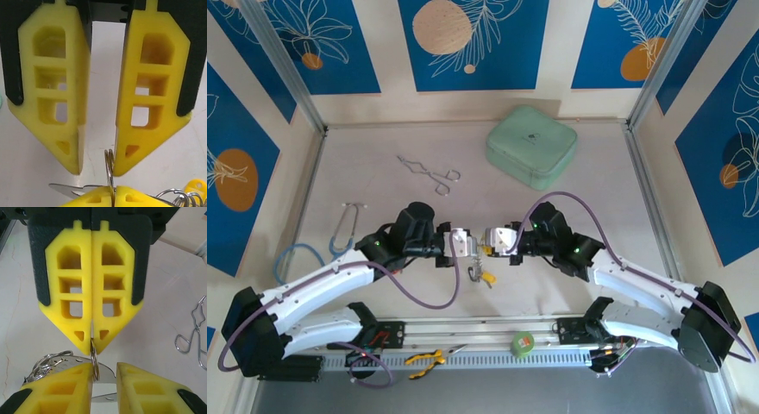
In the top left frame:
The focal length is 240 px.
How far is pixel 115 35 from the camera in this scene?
1.343ft

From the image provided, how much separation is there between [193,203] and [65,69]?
0.210 m

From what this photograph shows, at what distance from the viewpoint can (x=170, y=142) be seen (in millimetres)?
279

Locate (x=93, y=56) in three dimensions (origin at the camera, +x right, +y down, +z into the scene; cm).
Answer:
(-1.6, -7.8, 40.5)

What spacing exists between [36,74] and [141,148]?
0.046 m

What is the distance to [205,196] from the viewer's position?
23.3 cm

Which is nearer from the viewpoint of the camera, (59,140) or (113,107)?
(59,140)

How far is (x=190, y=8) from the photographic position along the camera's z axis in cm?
7.5

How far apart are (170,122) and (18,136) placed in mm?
333

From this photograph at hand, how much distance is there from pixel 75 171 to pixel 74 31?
0.169ft

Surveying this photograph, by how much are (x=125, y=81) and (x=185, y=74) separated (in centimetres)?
2.0

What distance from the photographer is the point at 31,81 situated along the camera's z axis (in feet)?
0.272

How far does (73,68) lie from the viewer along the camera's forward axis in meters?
0.081

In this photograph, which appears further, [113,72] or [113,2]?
[113,72]

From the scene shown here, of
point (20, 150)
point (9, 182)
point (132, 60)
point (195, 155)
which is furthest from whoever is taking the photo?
point (20, 150)

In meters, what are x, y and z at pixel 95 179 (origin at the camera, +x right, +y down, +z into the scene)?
(-0.010, 0.092, 0.291)

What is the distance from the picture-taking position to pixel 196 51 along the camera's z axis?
0.078 metres

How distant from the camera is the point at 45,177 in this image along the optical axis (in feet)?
1.050

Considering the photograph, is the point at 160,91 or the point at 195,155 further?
the point at 195,155

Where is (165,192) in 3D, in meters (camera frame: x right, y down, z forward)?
(0.066, 0.094, 0.251)

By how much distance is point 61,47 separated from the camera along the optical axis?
89mm

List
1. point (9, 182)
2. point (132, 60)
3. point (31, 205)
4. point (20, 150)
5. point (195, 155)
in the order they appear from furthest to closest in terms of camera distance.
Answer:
point (20, 150) → point (9, 182) → point (31, 205) → point (195, 155) → point (132, 60)
